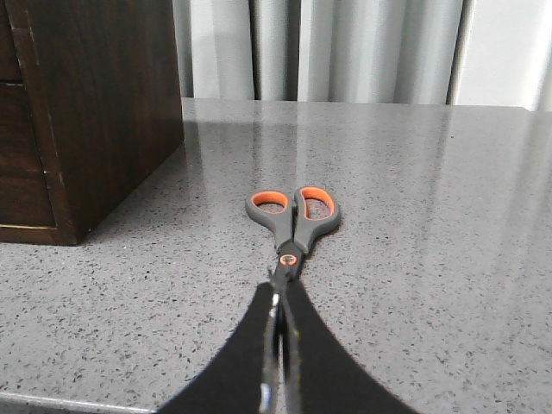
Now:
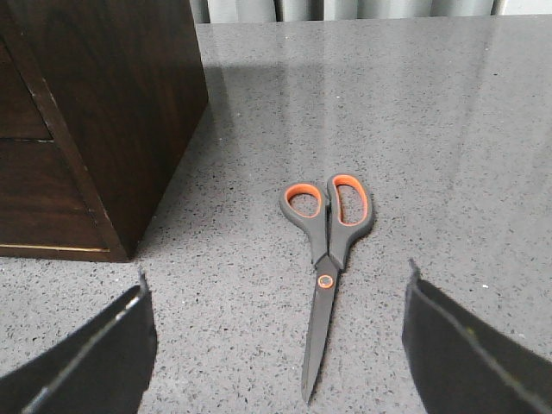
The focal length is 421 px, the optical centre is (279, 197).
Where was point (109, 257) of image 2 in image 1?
[55, 237]
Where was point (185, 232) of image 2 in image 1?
[142, 226]
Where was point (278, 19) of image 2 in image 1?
[256, 98]
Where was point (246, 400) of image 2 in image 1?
[188, 360]
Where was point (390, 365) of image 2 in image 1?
[355, 332]
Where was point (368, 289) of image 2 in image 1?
[333, 272]
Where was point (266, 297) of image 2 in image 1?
[223, 276]
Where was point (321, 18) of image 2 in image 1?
[294, 99]
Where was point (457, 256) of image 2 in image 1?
[424, 250]
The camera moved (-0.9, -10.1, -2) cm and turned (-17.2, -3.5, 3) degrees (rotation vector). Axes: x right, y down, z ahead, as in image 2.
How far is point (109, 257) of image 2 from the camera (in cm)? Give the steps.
In image 1: (55, 237)
Lens distortion: small
Without the rotation = (55, 237) rotated by (17.2, 3.5, -3) degrees = (84, 121)
Parallax in y = 121 - 257 = -136 px
Pixels from centre = 121 - 197 = -76 px
Depth = (focal length × move down - pixels from centre × move ahead) / parallax = (421 × (-10.1) - (-76) × (-2)) / (-136) = (-4252.1 - 152) / (-136) = -4404.1 / (-136) = 32.4 cm
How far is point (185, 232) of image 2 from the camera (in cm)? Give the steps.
In image 1: (142, 226)
Lens distortion: small
Without the rotation = (142, 226) rotated by (17.2, 3.5, -3) degrees = (166, 105)
Parallax in y = 105 - 232 = -127 px
Pixels from centre = 105 - 197 = -92 px
Depth = (focal length × move down - pixels from centre × move ahead) / parallax = (421 × (-10.1) - (-92) × (-2)) / (-127) = (-4252.1 - 184) / (-127) = -4436.1 / (-127) = 34.9 cm
